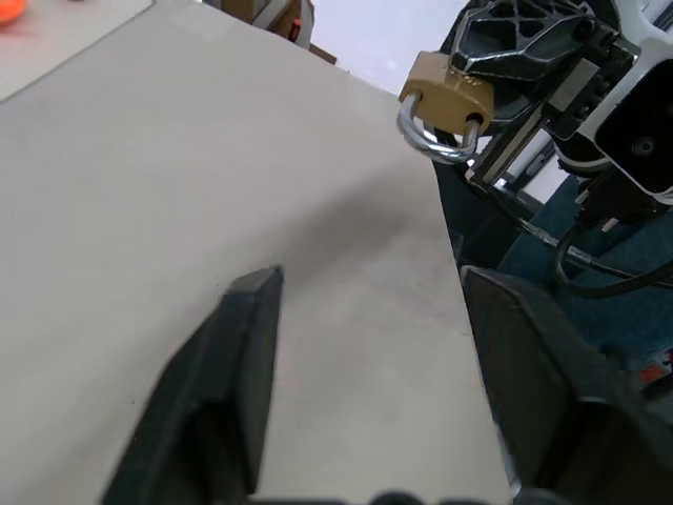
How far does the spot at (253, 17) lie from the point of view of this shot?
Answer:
102.9 cm
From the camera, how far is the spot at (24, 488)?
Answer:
15.6 cm
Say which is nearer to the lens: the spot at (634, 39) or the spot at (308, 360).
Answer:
the spot at (634, 39)
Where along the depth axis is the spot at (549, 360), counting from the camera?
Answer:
6.7 cm
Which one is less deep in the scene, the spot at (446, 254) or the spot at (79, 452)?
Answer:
the spot at (79, 452)
